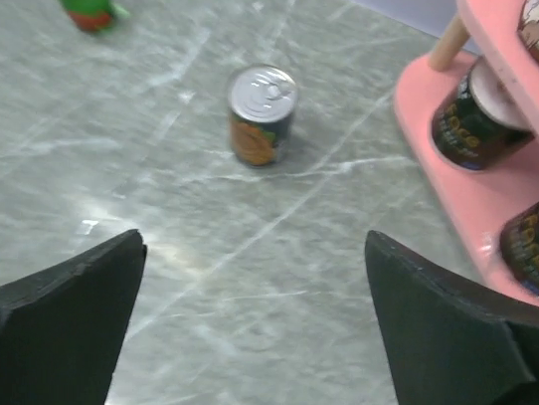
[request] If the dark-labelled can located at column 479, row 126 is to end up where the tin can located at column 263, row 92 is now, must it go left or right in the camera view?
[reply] left
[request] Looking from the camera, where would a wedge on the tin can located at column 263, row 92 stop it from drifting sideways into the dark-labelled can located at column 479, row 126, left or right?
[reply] right
